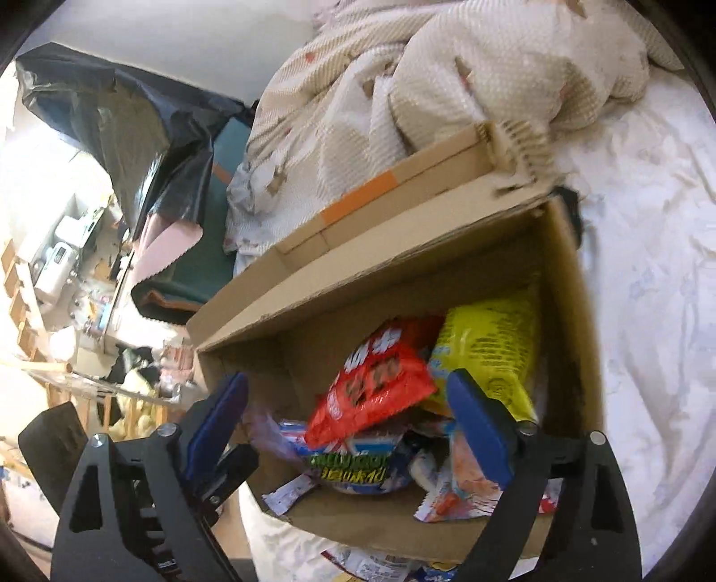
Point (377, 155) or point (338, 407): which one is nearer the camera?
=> point (338, 407)
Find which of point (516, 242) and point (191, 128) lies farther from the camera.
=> point (191, 128)
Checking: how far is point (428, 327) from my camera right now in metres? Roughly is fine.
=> 0.18
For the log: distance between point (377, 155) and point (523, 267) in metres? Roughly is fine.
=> 0.24
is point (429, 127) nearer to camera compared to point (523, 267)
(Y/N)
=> N
